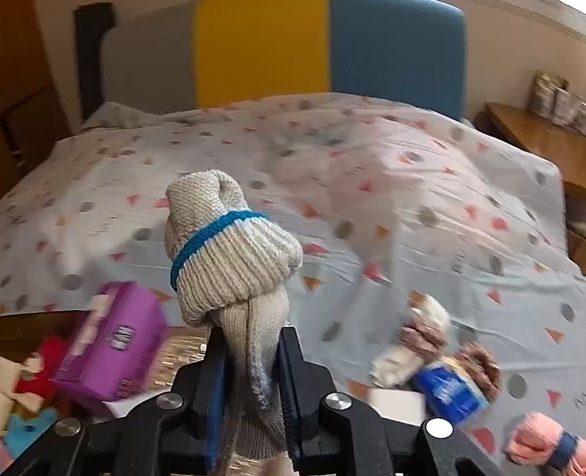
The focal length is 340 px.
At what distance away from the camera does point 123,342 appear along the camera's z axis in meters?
0.224

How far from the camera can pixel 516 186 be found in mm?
596

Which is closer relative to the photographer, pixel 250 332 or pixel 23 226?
pixel 250 332

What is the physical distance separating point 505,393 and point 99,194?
28.14 inches

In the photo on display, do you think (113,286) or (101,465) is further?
(113,286)

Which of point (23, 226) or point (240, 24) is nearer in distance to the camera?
point (23, 226)

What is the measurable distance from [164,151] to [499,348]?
0.696m

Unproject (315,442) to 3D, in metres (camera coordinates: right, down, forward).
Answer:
(0.007, 0.048, 0.069)

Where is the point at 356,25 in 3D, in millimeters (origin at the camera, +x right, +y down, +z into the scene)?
(183, -554, 740)

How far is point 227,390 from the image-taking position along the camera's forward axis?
0.095 metres

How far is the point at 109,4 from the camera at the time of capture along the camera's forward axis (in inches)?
35.39

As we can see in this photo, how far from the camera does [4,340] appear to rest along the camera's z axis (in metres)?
0.333

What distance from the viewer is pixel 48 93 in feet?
3.764

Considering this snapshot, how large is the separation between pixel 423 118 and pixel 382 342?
1.721 ft

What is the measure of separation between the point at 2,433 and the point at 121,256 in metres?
0.320

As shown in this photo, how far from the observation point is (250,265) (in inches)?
4.05

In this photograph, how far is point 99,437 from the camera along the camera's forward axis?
0.060 meters

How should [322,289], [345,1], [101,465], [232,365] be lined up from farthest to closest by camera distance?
1. [345,1]
2. [322,289]
3. [232,365]
4. [101,465]

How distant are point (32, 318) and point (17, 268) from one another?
0.208 meters

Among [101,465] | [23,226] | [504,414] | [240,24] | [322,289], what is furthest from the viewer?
[240,24]

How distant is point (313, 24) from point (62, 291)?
2.751ft

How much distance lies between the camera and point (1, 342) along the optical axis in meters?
0.331

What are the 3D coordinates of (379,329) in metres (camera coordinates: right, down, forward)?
(0.102, 0.105, 0.368)
